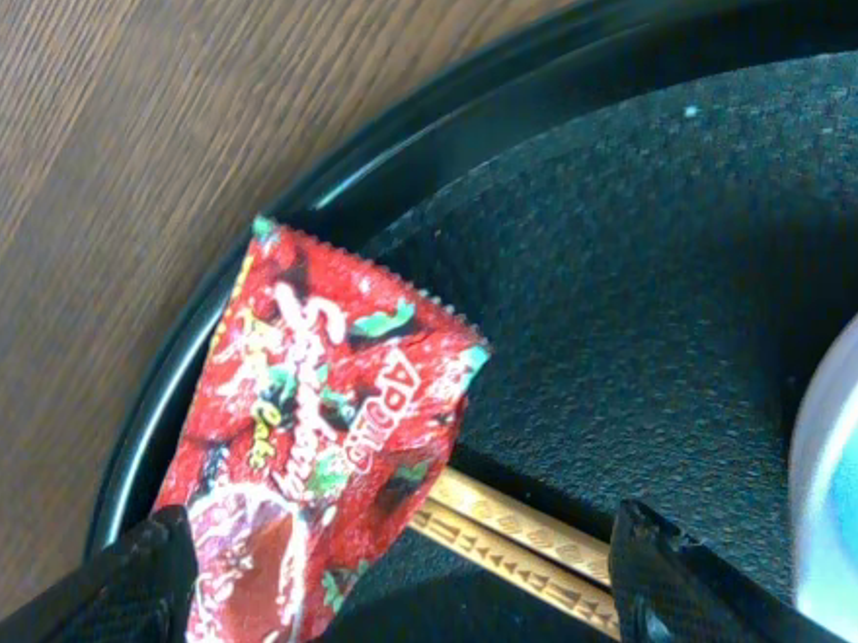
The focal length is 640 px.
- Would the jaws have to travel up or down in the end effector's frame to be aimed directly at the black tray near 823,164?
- up
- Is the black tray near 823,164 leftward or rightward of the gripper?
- right
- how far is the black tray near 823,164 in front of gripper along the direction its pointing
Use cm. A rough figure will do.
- 5 centimetres
